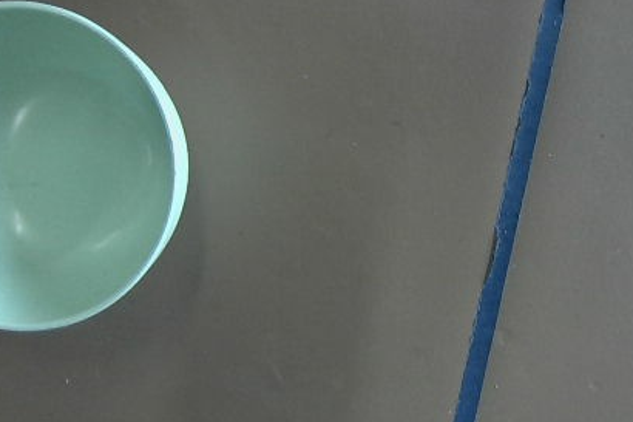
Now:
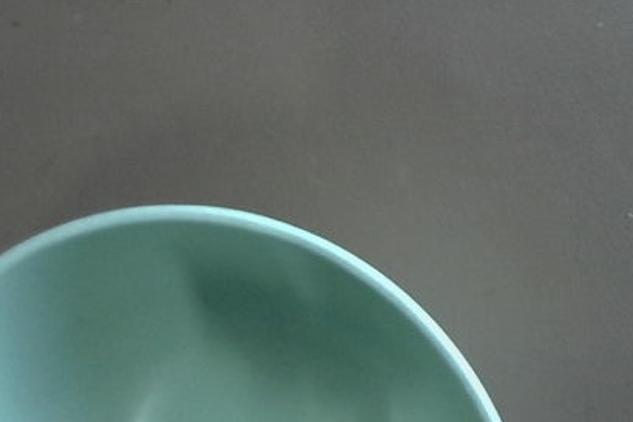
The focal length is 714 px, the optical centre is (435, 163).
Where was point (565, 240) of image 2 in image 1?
[268, 82]
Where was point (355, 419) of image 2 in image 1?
[135, 148]
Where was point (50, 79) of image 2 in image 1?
out of view
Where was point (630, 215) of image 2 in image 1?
[305, 76]
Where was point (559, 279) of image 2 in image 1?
[261, 101]
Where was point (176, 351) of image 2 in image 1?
[45, 90]
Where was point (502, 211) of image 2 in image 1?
[239, 59]
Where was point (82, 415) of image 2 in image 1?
out of view
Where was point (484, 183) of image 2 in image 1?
[232, 42]
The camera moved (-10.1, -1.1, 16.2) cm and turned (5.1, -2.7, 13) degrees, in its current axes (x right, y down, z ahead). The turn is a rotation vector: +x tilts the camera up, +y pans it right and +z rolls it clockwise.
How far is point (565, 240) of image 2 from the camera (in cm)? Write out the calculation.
In image 1: (268, 82)
Lens distortion: small
Without the rotation = (268, 82) rotated by (-5.1, 2.7, -13) degrees = (297, 181)
Disparity in x = 297 − 565 = -268 px
Pixels from centre = 297 − 435 = -138 px
Depth = (focal length × move right − pixels from centre × move ahead) / disparity = (714 × (-10.1) − (-138) × 16.2) / (-268) = (-7211.4 − (-2235.6)) / (-268) = -4975.8 / (-268) = 18.6 cm
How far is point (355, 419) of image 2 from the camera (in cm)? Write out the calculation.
In image 1: (135, 148)
Lens distortion: small
Without the rotation = (135, 148) rotated by (-5.1, 2.7, -13) degrees = (183, 274)
Disparity in x = 183 − 355 = -172 px
Pixels from centre = 183 − 435 = -252 px
Depth = (focal length × move right − pixels from centre × move ahead) / disparity = (714 × (-10.1) − (-252) × 16.2) / (-172) = (-7211.4 − (-4082.4)) / (-172) = -3129 / (-172) = 18.2 cm
